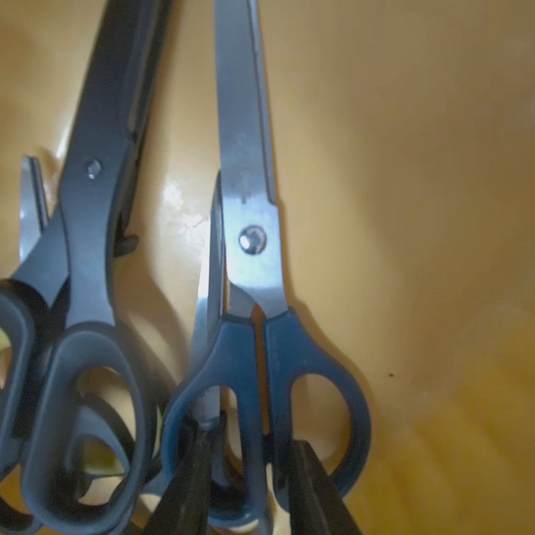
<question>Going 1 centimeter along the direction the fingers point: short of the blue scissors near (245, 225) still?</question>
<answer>yes</answer>
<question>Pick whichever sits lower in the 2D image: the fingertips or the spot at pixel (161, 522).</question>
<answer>In the 2D image, the spot at pixel (161, 522) appears lower than the fingertips.</answer>
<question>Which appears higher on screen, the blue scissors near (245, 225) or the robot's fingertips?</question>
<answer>The blue scissors near (245, 225) is higher in the picture.</answer>
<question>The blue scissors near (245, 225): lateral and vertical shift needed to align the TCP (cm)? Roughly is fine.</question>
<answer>Correction is 0 centimeters to the left and 6 centimeters up.</answer>
